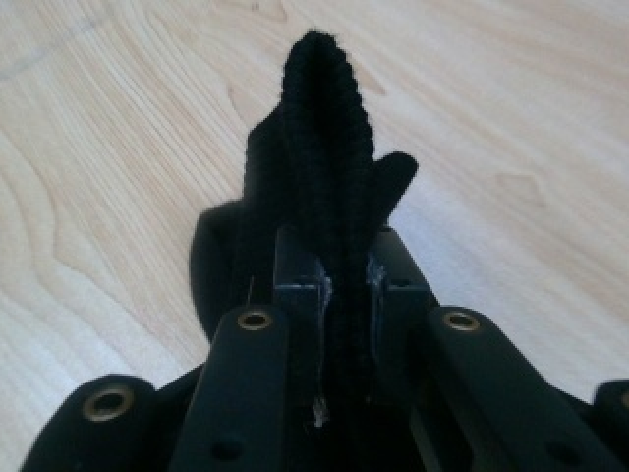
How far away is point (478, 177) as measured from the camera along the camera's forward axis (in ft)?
0.605

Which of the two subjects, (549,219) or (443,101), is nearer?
(549,219)

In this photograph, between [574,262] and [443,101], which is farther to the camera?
[443,101]

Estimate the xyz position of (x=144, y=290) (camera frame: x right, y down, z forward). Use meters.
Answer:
(-0.069, 0.022, 0.170)

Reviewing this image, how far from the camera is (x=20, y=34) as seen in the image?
0.775 feet

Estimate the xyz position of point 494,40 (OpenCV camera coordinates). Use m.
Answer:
(0.089, -0.097, 0.217)

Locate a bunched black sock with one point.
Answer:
(321, 148)

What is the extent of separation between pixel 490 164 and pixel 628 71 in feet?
0.279

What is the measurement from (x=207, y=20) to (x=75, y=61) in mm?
75

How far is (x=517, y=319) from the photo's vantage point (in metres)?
0.159

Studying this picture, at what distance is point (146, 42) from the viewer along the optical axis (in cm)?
22.8

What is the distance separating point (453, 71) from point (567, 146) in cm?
6.2

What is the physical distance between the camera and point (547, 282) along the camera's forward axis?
0.165m

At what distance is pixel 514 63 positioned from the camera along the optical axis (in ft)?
0.688

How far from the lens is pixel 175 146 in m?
0.199

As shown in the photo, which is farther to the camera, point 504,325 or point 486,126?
point 486,126

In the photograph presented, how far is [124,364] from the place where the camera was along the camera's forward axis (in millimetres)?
158

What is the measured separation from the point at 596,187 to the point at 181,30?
216 mm
